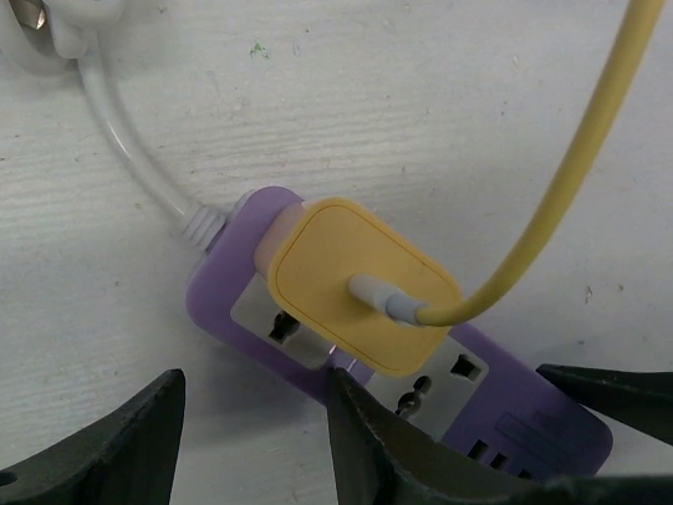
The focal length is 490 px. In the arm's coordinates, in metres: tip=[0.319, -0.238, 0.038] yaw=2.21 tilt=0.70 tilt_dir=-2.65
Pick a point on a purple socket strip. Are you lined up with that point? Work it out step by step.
Purple socket strip: pixel (519, 427)
Going straight down, the gripper lands at: (249, 350)
Offset right in the image ≈ 0.090 m
Offset up in the image ≈ -0.022 m
Image right, in the arm's axes = (cos(yaw), sin(yaw)) = (cos(2.21), sin(2.21)) = (-0.597, 0.803)
Image up, in the arm's axes = (-sin(yaw), cos(yaw)) = (-0.803, -0.597)
Move = offset right × image right + offset up × image up = 0.090 × (-0.597, 0.803) + (-0.022) × (-0.803, -0.597) = (-0.036, 0.085) m
New position = tip + move = (0.319, -0.238) + (-0.036, 0.085) = (0.283, -0.153) m
Length of the move = √((-0.036)² + 0.085²) = 0.092 m
Lined up (within 0.02 m)? 0.092 ≥ 0.02, so no
